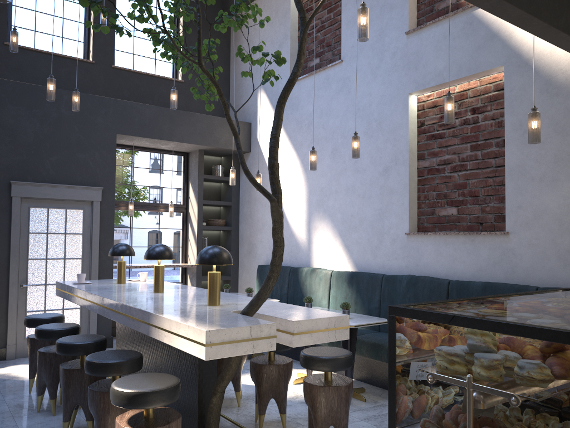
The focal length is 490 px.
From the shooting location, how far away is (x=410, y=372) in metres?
1.50

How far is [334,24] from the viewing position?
6.94m

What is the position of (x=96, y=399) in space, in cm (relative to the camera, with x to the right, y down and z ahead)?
(-120, 115, 314)

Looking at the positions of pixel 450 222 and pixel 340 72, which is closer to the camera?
pixel 450 222

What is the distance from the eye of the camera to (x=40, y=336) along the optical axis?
165 inches

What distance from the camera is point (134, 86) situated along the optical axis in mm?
7949

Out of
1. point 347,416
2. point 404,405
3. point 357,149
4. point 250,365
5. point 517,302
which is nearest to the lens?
point 404,405

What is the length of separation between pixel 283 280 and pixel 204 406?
3.75m

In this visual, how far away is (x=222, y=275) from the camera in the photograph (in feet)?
28.4

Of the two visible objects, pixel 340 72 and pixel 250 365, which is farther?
pixel 340 72

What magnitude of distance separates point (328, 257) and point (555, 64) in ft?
11.4

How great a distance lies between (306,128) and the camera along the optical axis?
7.13 metres

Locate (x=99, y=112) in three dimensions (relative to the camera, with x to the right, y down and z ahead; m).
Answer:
(-2.58, -1.47, 6.88)

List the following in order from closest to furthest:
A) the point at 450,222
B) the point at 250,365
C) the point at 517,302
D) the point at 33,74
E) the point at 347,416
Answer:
the point at 517,302 → the point at 347,416 → the point at 250,365 → the point at 450,222 → the point at 33,74

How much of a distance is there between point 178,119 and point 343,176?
9.22 ft

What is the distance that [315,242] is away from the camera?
689 centimetres

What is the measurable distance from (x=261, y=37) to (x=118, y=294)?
5.59 m

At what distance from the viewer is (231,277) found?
27.7 feet

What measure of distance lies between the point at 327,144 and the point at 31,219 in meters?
3.99

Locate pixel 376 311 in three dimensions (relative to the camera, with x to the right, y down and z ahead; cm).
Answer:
(104, 106, 566)

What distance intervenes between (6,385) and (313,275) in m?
3.72

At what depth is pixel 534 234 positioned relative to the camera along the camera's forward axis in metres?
4.41

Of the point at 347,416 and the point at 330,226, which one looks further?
the point at 330,226
